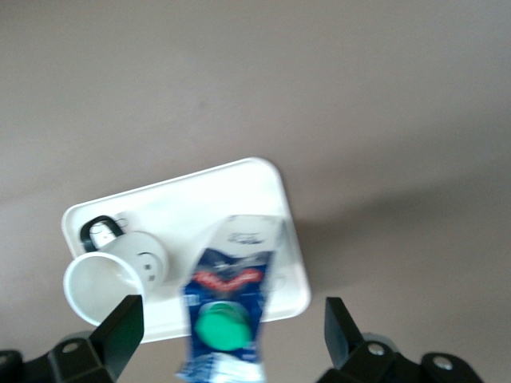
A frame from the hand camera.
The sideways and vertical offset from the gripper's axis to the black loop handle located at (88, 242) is 192 mm left and 25 mm down.
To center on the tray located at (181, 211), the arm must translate left.
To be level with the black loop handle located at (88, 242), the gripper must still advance 208 mm.
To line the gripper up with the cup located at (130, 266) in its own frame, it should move 132 mm left and 46 mm down.
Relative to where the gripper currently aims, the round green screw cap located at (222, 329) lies 13 mm left and 41 mm down.
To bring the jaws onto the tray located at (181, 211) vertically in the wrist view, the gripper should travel 7 mm up.
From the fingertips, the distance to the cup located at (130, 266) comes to 230 mm.
